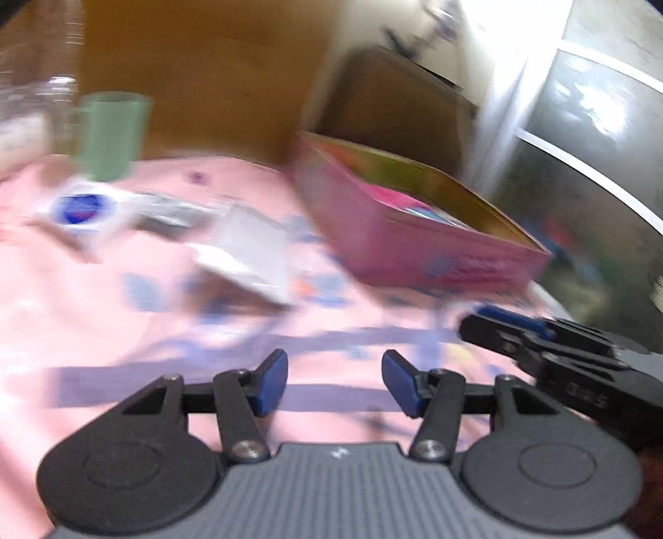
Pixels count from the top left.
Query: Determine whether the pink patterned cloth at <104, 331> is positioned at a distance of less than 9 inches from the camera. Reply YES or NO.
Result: YES
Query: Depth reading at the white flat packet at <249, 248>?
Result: 8.3 inches
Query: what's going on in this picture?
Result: a robot gripper is facing a table covered in a pink patterned cloth, with a green mug, a few small packets and an open pink box on it, and another gripper off to the right.
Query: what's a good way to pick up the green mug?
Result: by its handle, keeping it upright
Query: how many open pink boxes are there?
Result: there's one open pink box.
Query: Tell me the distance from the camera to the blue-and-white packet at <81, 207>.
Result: 7.2 inches
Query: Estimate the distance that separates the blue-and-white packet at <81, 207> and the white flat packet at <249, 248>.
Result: 6.2 inches
